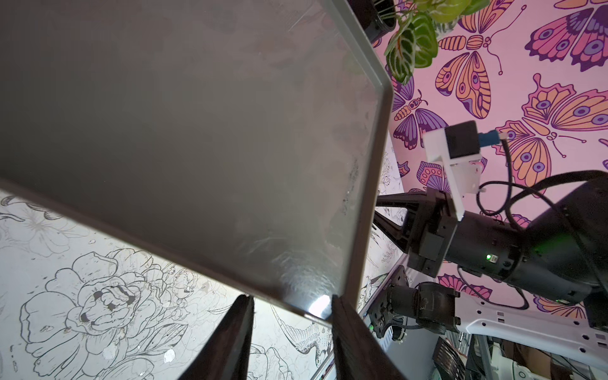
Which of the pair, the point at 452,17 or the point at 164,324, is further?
the point at 164,324

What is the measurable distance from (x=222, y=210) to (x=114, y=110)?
5.0cm

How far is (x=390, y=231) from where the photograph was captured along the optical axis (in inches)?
10.45

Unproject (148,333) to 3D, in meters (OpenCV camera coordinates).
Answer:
(-0.158, 0.149, 0.229)

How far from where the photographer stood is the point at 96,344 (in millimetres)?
202

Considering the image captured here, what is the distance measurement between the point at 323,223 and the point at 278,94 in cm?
7.4

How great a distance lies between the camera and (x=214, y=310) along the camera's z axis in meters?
0.276

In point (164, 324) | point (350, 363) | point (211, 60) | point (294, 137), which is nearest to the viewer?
point (350, 363)

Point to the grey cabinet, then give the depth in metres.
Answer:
(197, 132), 0.089 metres

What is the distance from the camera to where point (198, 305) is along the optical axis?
0.264m

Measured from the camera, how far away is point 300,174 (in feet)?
0.398

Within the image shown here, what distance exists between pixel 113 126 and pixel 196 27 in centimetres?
5.6

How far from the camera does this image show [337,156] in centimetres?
14.4

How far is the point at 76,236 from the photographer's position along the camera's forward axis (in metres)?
0.202

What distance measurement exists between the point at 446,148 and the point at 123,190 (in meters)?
0.254

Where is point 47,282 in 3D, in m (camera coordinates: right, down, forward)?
(-0.219, 0.080, 0.188)

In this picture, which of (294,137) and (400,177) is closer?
(294,137)

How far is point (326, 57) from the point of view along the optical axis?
15.1 cm
